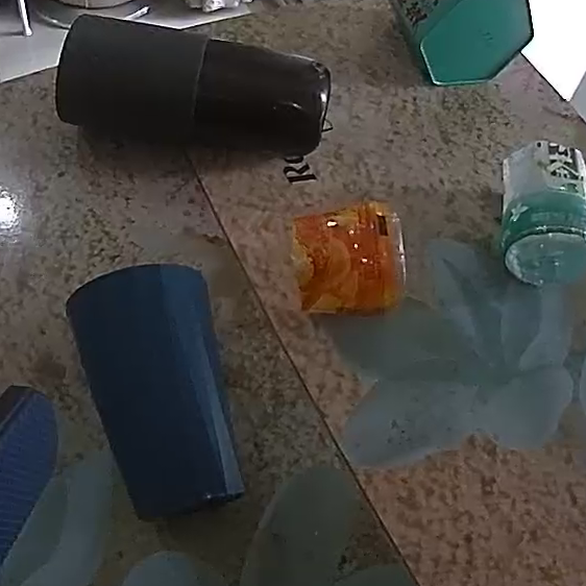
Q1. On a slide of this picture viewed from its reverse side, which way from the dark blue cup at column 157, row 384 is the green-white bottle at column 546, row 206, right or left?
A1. left

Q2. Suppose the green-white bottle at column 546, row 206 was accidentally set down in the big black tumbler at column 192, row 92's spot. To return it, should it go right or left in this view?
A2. right

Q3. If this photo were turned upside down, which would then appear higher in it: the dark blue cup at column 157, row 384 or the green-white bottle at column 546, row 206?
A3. the dark blue cup

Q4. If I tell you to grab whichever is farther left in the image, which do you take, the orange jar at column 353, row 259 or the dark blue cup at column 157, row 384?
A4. the dark blue cup

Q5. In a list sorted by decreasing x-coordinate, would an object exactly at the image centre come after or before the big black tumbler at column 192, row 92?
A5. before

